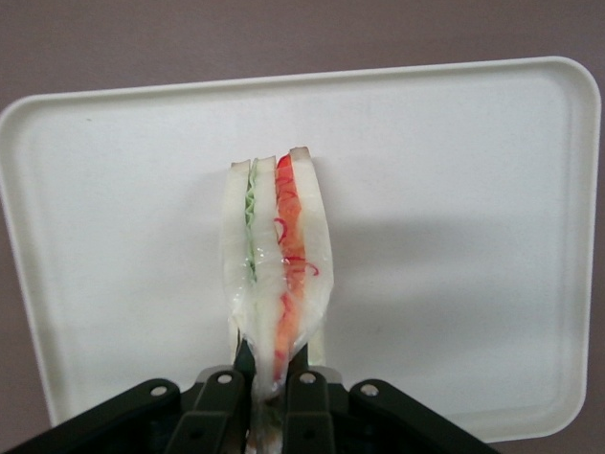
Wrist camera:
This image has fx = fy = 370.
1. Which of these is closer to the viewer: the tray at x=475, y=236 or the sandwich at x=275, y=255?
The sandwich.
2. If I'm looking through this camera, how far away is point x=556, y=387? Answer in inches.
10.8 in.
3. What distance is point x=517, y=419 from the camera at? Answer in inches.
10.9 in.
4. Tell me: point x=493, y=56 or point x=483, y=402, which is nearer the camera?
Point x=493, y=56.
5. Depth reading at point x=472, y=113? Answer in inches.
9.6 in.
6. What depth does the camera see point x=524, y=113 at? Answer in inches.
9.6 in.
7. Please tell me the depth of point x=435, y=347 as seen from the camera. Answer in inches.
10.5 in.
